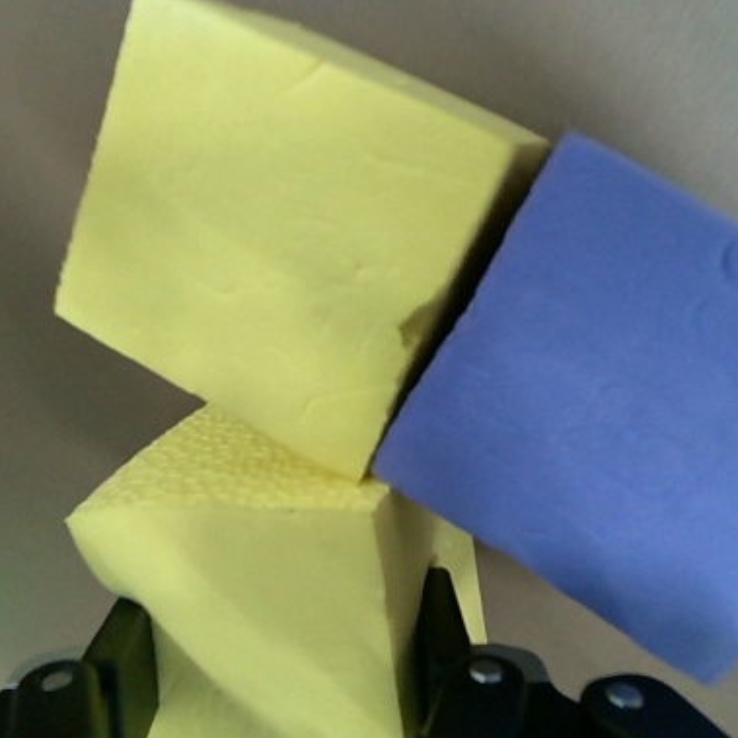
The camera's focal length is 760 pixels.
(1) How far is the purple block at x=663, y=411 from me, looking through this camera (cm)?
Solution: Roughly 10.1 centimetres from the viewpoint.
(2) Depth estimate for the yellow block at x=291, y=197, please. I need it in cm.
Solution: About 11.1 centimetres.
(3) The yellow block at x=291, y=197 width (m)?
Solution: My estimate is 0.060 metres.
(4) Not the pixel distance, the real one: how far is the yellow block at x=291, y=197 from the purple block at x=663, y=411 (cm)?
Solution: Somewhere around 6.0 centimetres.
